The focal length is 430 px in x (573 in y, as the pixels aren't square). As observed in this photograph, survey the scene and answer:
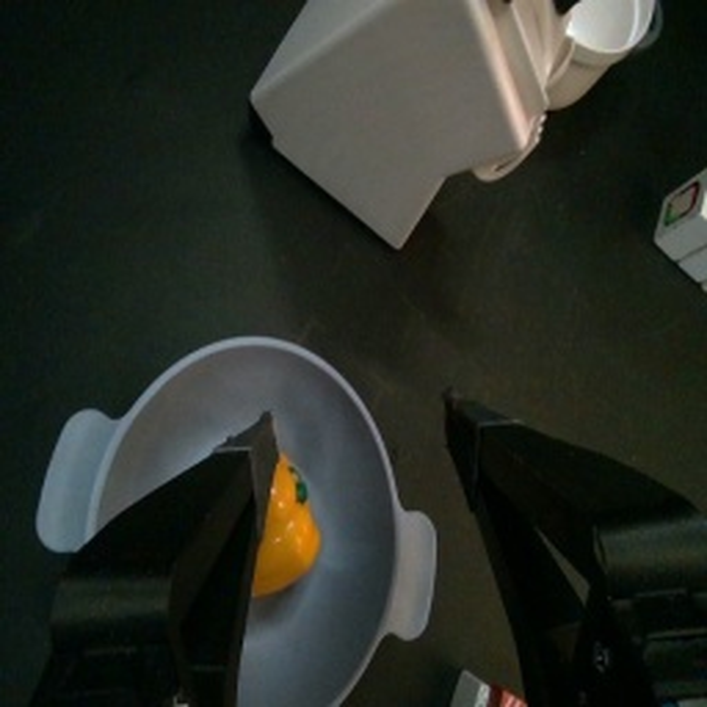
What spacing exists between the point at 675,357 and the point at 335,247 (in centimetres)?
25.4

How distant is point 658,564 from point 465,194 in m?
0.247

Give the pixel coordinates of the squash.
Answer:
(280, 531)

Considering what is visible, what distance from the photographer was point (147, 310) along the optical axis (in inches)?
9.11

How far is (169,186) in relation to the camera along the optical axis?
0.245 m

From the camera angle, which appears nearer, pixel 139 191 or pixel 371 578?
pixel 371 578

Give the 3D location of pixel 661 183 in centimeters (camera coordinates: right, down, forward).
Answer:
(24.1, -10.2, 33.8)

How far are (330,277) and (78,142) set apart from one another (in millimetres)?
150

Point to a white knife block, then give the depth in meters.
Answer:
(385, 100), 0.205 meters

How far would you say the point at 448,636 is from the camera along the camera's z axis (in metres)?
0.240

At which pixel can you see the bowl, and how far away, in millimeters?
[167, 443], 188 millimeters

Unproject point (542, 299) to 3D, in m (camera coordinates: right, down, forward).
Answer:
(0.127, -0.029, 0.292)

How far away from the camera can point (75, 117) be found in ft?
0.786

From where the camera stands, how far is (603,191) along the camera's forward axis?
322 millimetres

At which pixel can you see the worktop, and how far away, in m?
(167, 222), 0.242 m

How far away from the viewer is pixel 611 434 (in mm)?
287

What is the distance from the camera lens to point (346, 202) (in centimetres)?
26.1

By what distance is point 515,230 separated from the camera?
0.973ft

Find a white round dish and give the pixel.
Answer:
(617, 26)

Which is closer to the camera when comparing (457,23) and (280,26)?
(457,23)

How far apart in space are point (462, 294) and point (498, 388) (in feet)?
0.165
